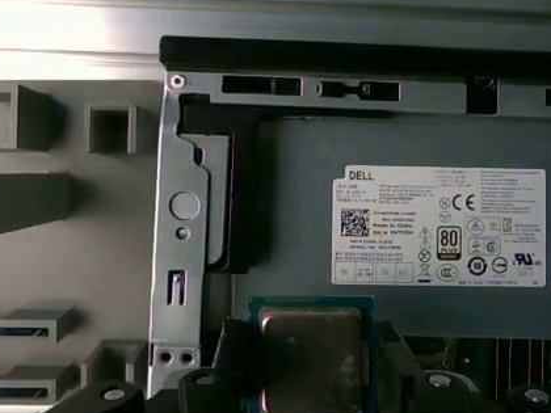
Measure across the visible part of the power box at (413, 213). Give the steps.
Real span ≈ 7.8 cm
Edges: (409, 333), (417, 117)
Apparent span = √((417 − 409)² + (333 − 117)²) = 216 px
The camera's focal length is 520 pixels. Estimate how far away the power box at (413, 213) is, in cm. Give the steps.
Distance = focal length × real span ÷ apparent span = 520 × 7.8 ÷ 216 = 18.8 cm
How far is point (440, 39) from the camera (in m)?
0.351
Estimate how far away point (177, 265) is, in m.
0.170
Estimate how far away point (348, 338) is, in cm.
15.0
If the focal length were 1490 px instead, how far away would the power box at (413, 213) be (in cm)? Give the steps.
Distance = focal length × real span ÷ apparent span = 1490 × 7.8 ÷ 216 = 53.8 cm
